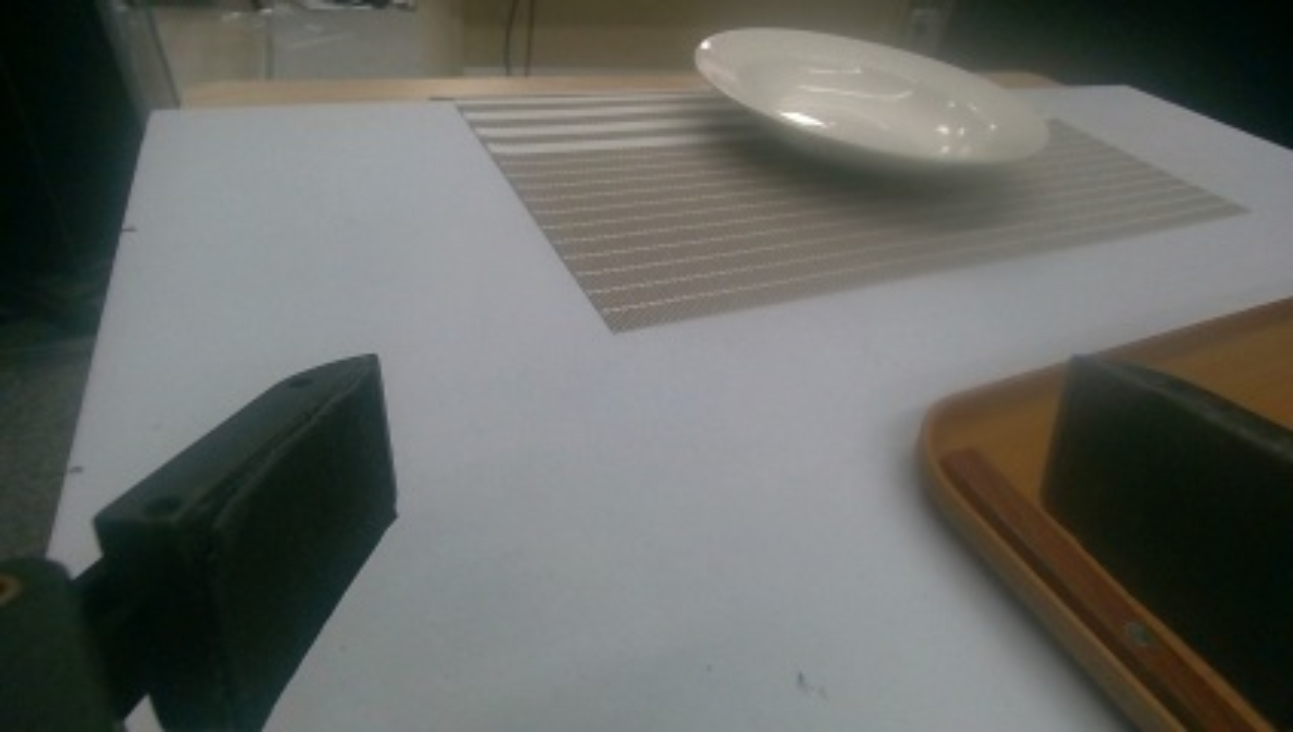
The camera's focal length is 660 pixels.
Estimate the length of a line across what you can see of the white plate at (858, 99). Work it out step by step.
Actual size: about 20.5 cm
Opposite edges: (699, 68), (1046, 137)
Size in pixels = sqrt((1046 - 699)^2 + (137 - 68)^2) = 354 px
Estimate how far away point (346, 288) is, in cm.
23.9
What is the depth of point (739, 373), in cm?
23.2
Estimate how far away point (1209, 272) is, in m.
0.347
